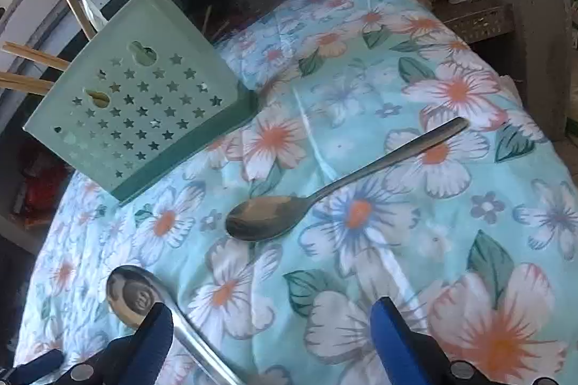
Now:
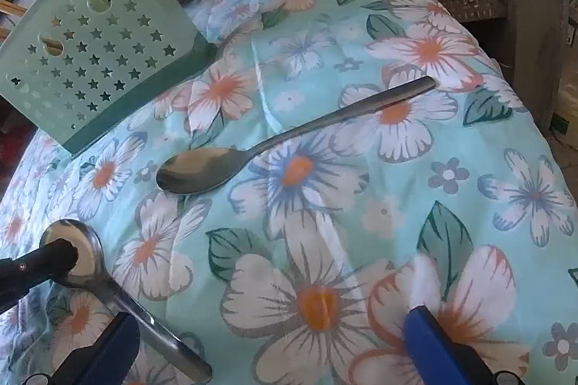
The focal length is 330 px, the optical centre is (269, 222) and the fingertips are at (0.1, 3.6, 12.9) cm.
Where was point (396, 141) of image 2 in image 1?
[440, 179]
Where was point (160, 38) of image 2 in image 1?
[206, 89]
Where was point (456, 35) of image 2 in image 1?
[479, 72]
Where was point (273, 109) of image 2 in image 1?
[326, 157]
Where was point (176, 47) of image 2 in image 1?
[222, 97]
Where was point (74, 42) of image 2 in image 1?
[121, 95]
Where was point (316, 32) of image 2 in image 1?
[353, 78]
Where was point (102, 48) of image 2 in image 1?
[150, 100]
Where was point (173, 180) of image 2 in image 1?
[244, 228]
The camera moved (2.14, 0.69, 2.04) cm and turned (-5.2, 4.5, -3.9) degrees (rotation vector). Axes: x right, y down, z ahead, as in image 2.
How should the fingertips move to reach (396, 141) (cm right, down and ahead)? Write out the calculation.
Match in image 1: (440, 179)
Lens distortion: too large to triangulate
Depth by eye ≈ 13.8 cm
Right of the camera ≈ 5.8 cm
Down from the camera ≈ -3.7 cm
From the fingertips = (right, down, depth) - fingertips = (5.8, -3.7, 13.8) - (0.1, 3.6, 12.9) = (5.7, -7.3, 0.9) cm
If I closed now, would that point be between the fingertips? no
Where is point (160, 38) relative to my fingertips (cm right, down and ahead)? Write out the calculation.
Match in image 1: (206, 89)
Lens distortion: too large to triangulate
Depth by eye ≈ 21.1 cm
Right of the camera ≈ -8.2 cm
Down from the camera ≈ -14.0 cm
From the fingertips = (right, down, depth) - fingertips = (-8.2, -14.0, 21.1) - (0.1, 3.6, 12.9) = (-8.3, -17.6, 8.2) cm
If I closed now, would that point be between the fingertips? no
